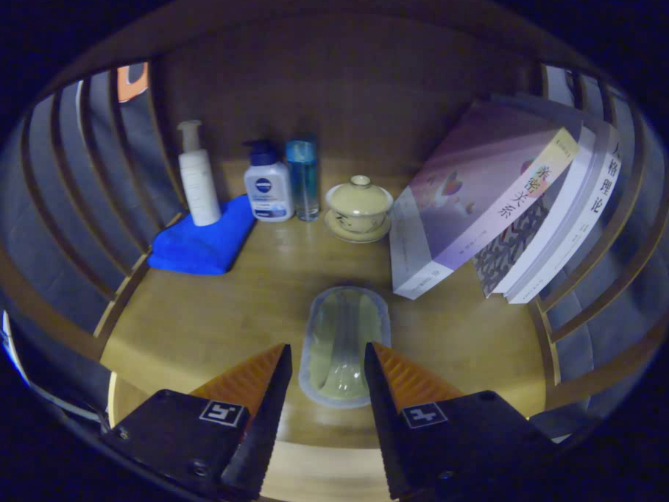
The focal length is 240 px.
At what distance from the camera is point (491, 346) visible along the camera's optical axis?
7.31 inches

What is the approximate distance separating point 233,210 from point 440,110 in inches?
12.80

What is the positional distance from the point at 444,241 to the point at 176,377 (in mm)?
294

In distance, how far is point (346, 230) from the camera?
0.287 metres

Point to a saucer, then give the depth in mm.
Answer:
(360, 236), 290 mm

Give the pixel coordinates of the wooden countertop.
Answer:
[211,316]

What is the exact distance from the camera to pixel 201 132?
0.851 feet

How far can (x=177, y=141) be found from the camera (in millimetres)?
265

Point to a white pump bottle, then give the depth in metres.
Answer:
[198,176], 0.271 metres

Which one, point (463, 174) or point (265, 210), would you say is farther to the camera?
point (265, 210)

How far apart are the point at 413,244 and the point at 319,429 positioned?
0.719 ft

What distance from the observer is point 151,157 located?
0.246m

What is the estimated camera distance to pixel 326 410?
0.497 ft

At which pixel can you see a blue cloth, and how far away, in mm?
(204, 242), 272 mm

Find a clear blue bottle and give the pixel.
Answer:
[302,177]

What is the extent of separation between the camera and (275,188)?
0.286 m

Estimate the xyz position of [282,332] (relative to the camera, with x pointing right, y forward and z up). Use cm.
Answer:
(-4.9, 21.0, -8.9)

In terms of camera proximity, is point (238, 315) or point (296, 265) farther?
point (296, 265)

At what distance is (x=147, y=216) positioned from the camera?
0.845ft

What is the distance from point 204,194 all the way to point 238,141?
0.098 metres

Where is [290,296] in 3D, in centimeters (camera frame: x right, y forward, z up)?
(-4.6, 24.2, -5.4)

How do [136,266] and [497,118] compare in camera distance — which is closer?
[497,118]

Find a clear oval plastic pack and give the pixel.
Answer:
(340, 338)
